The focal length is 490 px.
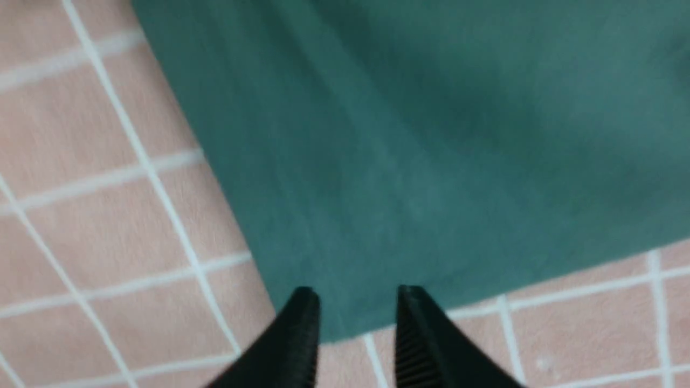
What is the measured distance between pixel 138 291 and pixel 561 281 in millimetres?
144

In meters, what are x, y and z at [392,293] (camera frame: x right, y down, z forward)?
(0.015, 0.032, 0.165)

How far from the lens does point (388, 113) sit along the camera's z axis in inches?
5.55

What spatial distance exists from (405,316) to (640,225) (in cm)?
8.9

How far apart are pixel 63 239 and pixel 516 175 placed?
0.492 ft

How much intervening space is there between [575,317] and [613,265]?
22 millimetres

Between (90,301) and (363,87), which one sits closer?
(363,87)

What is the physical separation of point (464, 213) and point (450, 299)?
32mm

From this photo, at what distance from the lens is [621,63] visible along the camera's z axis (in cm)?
13.1

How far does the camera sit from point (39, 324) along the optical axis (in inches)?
7.19

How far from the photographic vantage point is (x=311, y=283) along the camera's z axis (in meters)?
0.165

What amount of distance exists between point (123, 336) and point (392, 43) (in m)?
0.142

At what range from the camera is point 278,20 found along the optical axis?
0.133 meters

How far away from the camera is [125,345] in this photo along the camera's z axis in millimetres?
183

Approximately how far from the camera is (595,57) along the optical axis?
0.131 metres

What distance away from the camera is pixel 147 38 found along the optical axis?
0.139 metres

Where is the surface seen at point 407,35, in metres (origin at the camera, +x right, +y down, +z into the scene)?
(0.016, -0.044, 0.132)

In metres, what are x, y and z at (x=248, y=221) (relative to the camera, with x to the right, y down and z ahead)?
(-0.032, 0.007, 0.158)

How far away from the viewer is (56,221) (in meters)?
0.165

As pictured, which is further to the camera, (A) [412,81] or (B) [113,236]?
(B) [113,236]

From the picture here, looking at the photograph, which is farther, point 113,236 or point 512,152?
point 113,236
